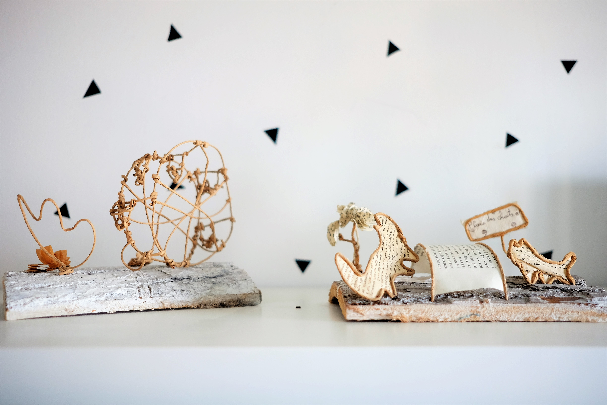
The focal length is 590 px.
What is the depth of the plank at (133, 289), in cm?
66.0
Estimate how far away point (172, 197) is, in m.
0.610
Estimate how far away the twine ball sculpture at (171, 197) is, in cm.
67.0
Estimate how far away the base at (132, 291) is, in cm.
66.0
